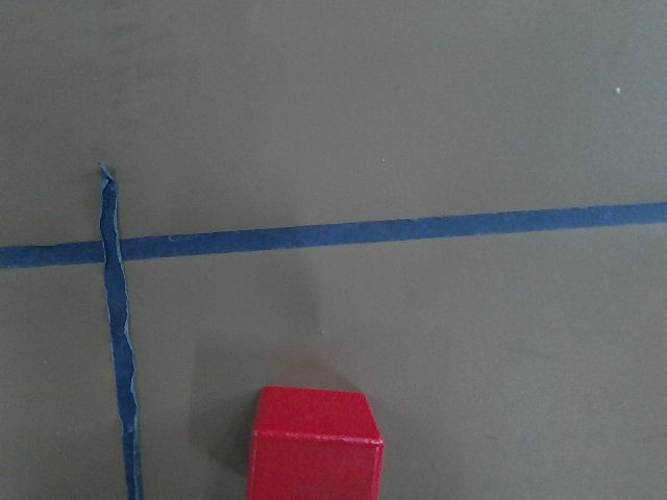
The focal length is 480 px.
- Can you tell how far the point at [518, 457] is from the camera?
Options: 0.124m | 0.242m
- 0.242m
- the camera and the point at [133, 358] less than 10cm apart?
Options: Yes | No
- No
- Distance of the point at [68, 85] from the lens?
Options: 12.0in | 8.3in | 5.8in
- 8.3in
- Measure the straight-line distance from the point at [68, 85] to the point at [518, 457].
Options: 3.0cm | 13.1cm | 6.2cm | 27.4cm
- 27.4cm
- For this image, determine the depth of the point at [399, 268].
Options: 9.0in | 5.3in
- 9.0in
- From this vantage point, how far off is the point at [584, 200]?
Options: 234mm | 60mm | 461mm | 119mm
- 234mm
